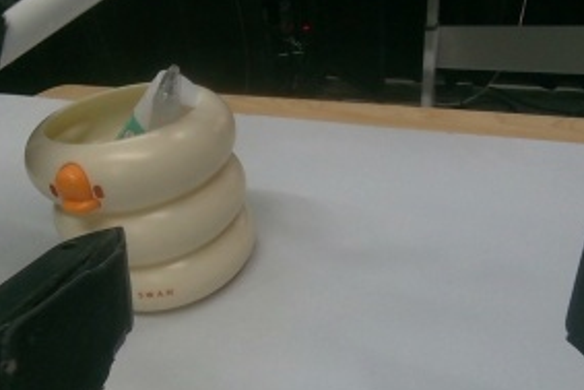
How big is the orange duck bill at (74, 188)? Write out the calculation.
True span: about 2.1 cm
Endpoints: (58, 169), (91, 209)
Apparent span = sqrt((91 - 58)^2 + (209 - 169)^2) = 52 px
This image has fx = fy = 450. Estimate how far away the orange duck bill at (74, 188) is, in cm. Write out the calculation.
Depth = focal length * true span / apparent span = 450 * 2.1 / 52 = 18.2 cm
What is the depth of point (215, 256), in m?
0.238
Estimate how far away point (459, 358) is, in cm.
20.3
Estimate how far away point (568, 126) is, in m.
0.414
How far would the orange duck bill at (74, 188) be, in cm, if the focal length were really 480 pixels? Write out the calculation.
Depth = focal length * true span / apparent span = 480 * 2.1 / 52 = 19.4 cm
